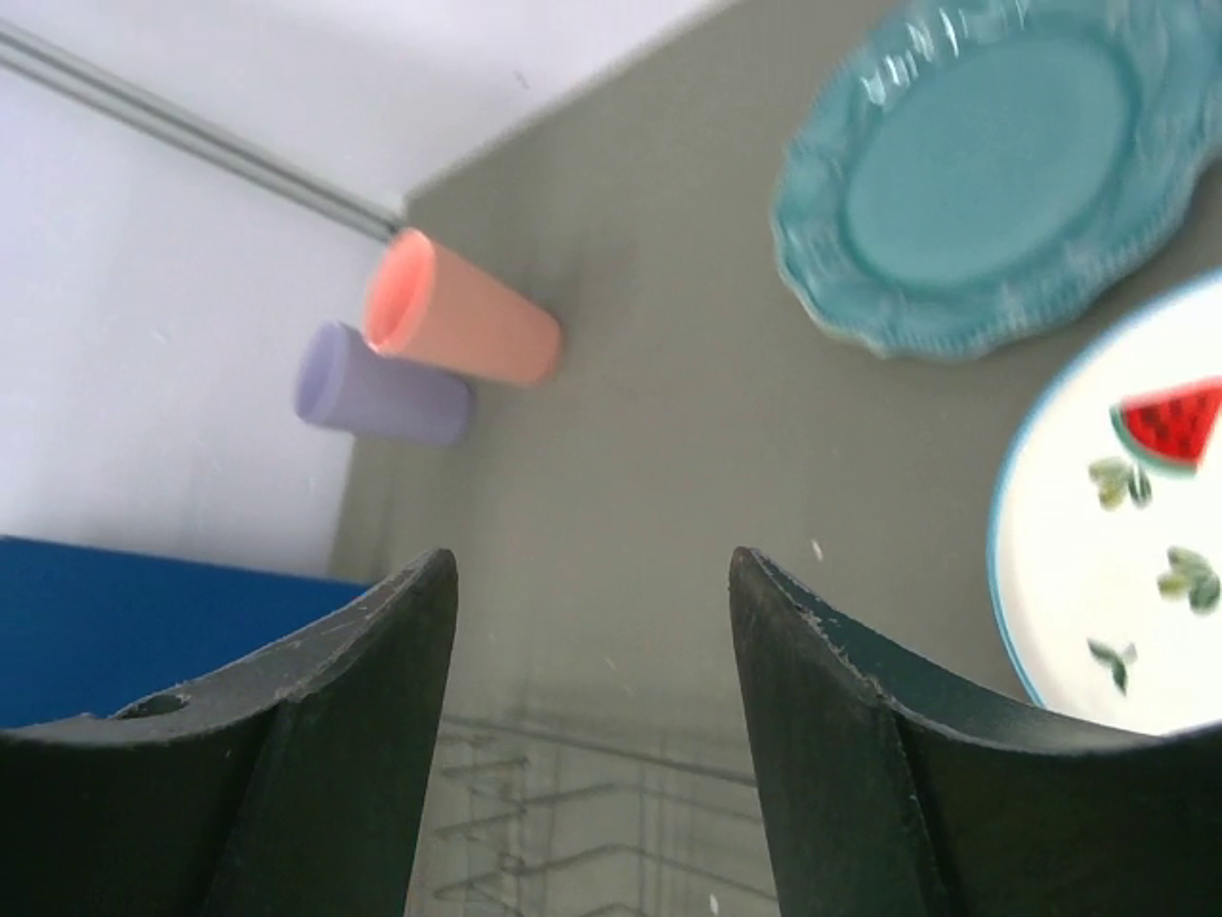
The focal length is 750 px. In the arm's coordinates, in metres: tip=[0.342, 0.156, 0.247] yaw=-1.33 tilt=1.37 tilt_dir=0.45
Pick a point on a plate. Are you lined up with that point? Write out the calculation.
Plate: at (1003, 153)
Spot straight below the gripper: (1010, 677)
Gap right in the picture ≈ 0.050 m
Gap up in the picture ≈ 0.233 m
Picture right, in the arm's axes = (cos(yaw), sin(yaw)) = (cos(-1.33), sin(-1.33)) = (0.238, -0.971)
Picture up, in the arm's axes = (-sin(yaw), cos(yaw)) = (0.971, 0.238)
Move = gap right × picture right + gap up × picture up = 0.050 × (0.238, -0.971) + 0.233 × (0.971, 0.238) = (0.238, 0.007) m
Goal = tip + move = (0.342, 0.156) + (0.238, 0.007) = (0.580, 0.163) m
Length of the move = √(0.238² + 0.007²) = 0.238 m
Lined up (within 0.02 m)? 0.238 ≥ 0.02, so no
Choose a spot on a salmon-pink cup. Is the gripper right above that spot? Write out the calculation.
Salmon-pink cup: at (434, 310)
Spot straight below the gripper: (1010, 677)
Gap right in the picture ≈ -0.270 m
Gap up in the picture ≈ 0.250 m
Picture right, in the arm's axes = (cos(yaw), sin(yaw)) = (cos(-1.33), sin(-1.33)) = (0.238, -0.971)
Picture up, in the arm's axes = (-sin(yaw), cos(yaw)) = (0.971, 0.238)
Move = gap right × picture right + gap up × picture up = -0.270 × (0.238, -0.971) + 0.250 × (0.971, 0.238) = (0.178, 0.322) m
Goal = tip + move = (0.342, 0.156) + (0.178, 0.322) = (0.520, 0.478) m
Length of the move = √(0.178² + 0.322²) = 0.368 m
Lined up (within 0.02 m)? 0.368 ≥ 0.02, so no
